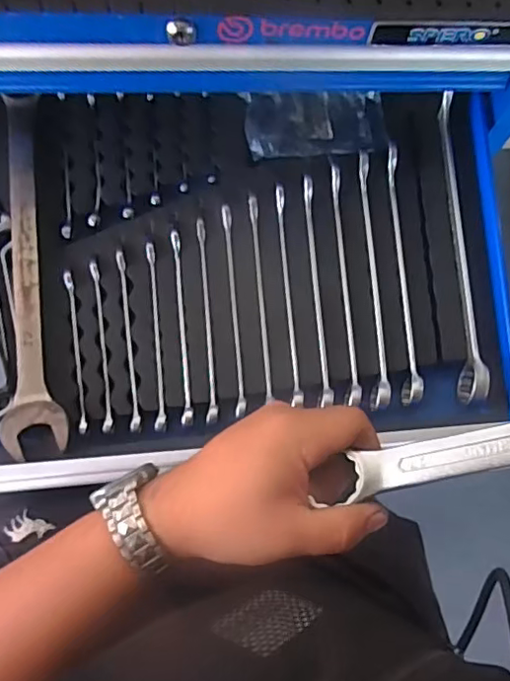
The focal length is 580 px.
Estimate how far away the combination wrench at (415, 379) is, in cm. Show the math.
Edges: (397, 149), (413, 403)
Physical span across the line of sight ≈ 24.5 cm
Span in the image = sqrt((413 - 397)^2 + (403 - 149)^2) = 255 px
Distance from the camera = focal length * physical span / span in the image = 580 * 24.5 / 255 = 55.7 cm
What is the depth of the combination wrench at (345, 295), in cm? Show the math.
Edges: (338, 165), (353, 406)
Physical span across the line of sight ≈ 23.1 cm
Span in the image = sqrt((353 - 338)^2 + (406 - 165)^2) = 241 px
Distance from the camera = focal length * physical span / span in the image = 580 * 23.1 / 241 = 55.6 cm
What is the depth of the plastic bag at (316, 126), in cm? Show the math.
Edges: (244, 129), (383, 119)
Physical span across the line of sight ≈ 13.6 cm
Span in the image = sqrt((383 - 244)^2 + (129 - 119)^2) = 139 px
Distance from the camera = focal length * physical span / span in the image = 580 * 13.6 / 139 = 56.7 cm
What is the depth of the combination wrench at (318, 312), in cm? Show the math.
Edges: (310, 175), (326, 406)
Physical span across the line of sight ≈ 21.8 cm
Span in the image = sqrt((326 - 310)^2 + (406 - 175)^2) = 232 px
Distance from the camera = focal length * physical span / span in the image = 580 * 21.8 / 232 = 54.5 cm
